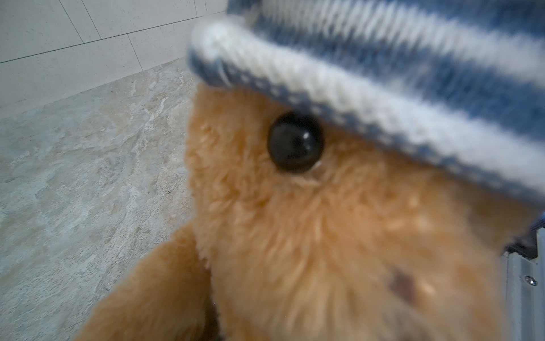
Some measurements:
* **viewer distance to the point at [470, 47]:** 4.4 cm
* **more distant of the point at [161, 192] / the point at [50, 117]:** The point at [50, 117]
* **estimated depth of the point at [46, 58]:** 40.1 cm
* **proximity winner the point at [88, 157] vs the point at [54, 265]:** The point at [54, 265]
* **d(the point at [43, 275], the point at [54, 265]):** 1.1 cm
